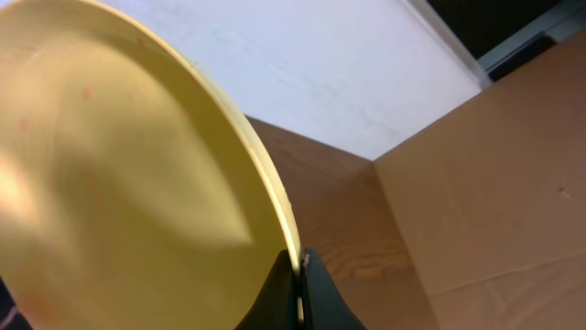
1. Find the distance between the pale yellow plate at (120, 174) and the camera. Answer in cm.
13 cm
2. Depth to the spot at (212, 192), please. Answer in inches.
4 in
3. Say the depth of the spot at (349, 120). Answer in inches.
30 in
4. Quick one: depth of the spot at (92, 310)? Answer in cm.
16 cm
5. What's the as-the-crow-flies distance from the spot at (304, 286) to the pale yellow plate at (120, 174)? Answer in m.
0.10 m
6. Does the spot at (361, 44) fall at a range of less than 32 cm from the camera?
no
